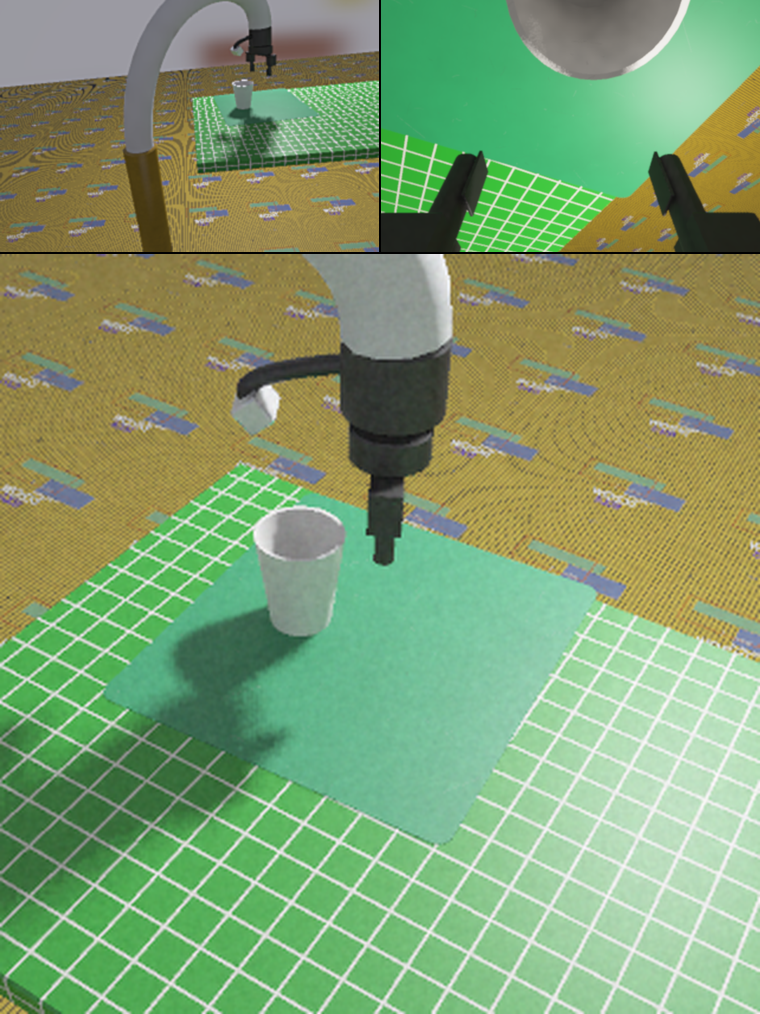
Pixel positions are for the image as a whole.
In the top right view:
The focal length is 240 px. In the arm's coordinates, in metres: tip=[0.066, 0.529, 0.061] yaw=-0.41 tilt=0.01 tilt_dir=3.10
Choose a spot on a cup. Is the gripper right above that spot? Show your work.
Cup: at (596, 20)
Going straight down, the gripper lands at: (570, 66)
Error right in the image ~ 0.016 m
Error up in the image ~ 0.043 m
Image right, in the arm's axes = (cos(yaw), sin(yaw)) = (cos(-0.41), sin(-0.41)) = (0.917, -0.399)
Image up, in the arm's axes = (-sin(yaw), cos(yaw)) = (0.399, 0.917)
Move = error right * image right + error up * image up = 0.016 * (0.917, -0.399) + 0.043 * (0.399, 0.917) = (0.032, 0.033) m
Goal = tip + move = (0.066, 0.529) + (0.032, 0.033) = (0.098, 0.562) m
Length of the move = sqrt(0.032**2 + 0.033**2) = 0.046 m
Lined up (within 0.02 m)? 0.046 >= 0.02, so no
